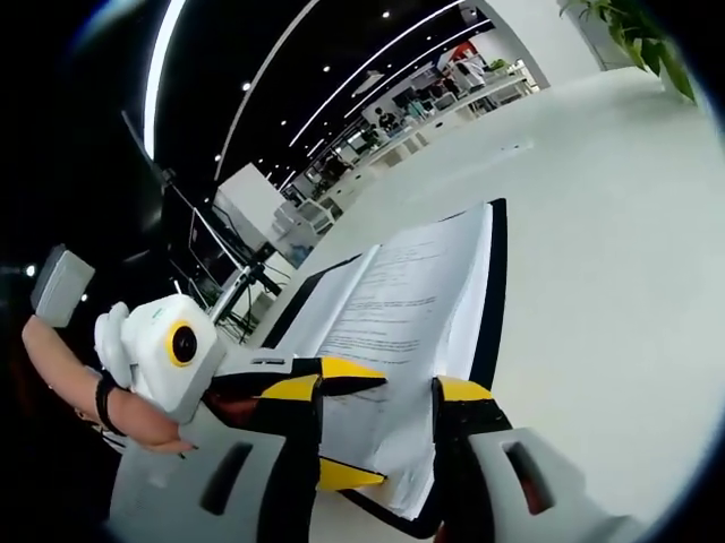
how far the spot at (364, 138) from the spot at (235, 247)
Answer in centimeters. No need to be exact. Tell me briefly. As the crow flies, the spot at (364, 138) to the spot at (235, 247) is 566 centimeters.
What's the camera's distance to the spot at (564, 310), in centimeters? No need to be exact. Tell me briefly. The spot at (564, 310) has a depth from the camera of 11 centimeters.
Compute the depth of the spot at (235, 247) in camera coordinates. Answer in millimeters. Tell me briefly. Relative to the camera, the spot at (235, 247) sits at a depth of 609 millimeters.
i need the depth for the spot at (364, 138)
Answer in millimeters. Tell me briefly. The spot at (364, 138) appears at a camera distance of 5182 millimeters.
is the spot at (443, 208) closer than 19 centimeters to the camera No.
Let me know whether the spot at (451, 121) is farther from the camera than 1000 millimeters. Yes.
